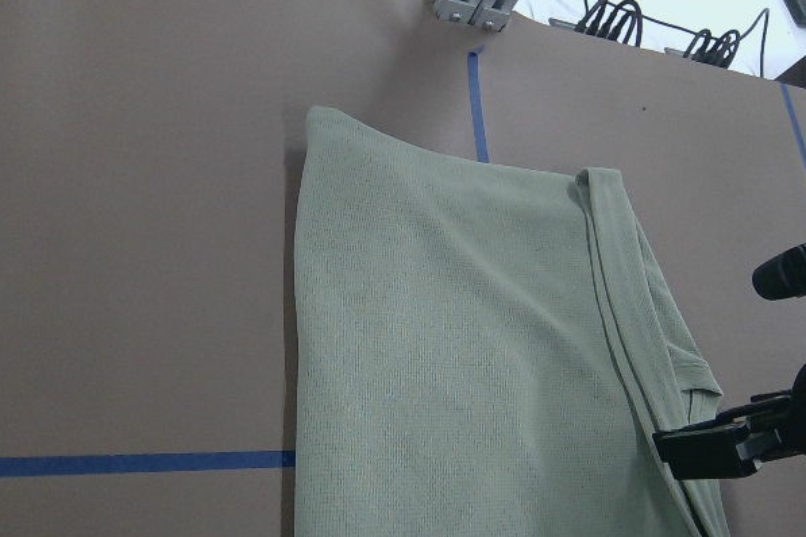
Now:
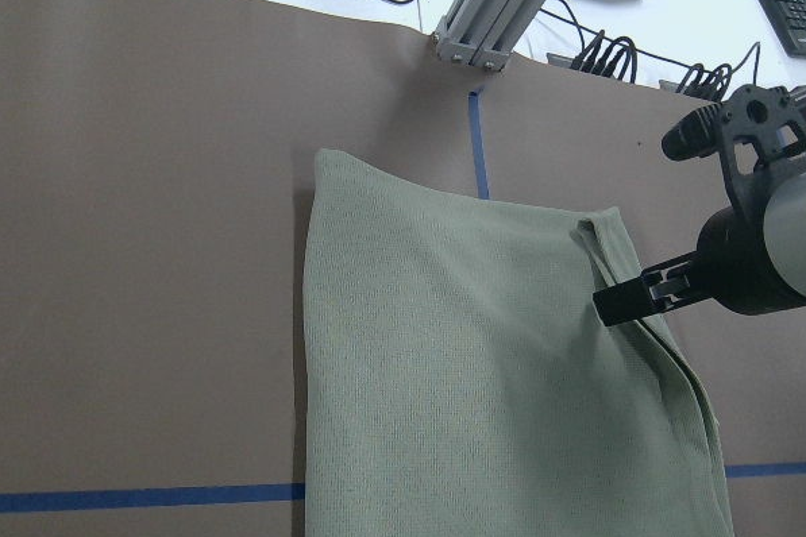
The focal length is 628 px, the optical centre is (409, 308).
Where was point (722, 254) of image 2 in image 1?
moved
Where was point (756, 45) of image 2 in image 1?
[764, 12]
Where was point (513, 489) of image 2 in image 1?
[512, 458]
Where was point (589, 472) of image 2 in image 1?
[590, 443]
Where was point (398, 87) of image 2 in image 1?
[395, 45]
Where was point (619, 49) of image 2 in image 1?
[623, 14]
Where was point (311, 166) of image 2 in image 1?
[303, 126]
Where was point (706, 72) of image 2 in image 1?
[713, 38]
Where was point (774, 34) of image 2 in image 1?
[782, 2]
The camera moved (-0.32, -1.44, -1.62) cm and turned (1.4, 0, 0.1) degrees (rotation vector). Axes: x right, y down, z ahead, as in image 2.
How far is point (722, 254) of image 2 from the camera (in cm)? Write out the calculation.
Match in image 1: it moved, so can't triangulate
Estimated depth ≈ 38.4 cm
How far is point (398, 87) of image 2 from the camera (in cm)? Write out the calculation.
Match in image 1: (395, 45)
Lens distortion: small
Without the rotation = (395, 45) rotated by (-1.4, 0, -0.1) degrees = (395, 63)
Parallax in y = 63 - 87 = -24 px
Pixels from centre = 63 - 308 = -245 px
Depth = (focal length × move down - pixels from centre × move ahead) / parallax = (628 × (-1.44) - (-245) × (-1.62)) / (-24) = (-904.32 - 396.9) / (-24) = -1301.22 / (-24) = 54.2 cm
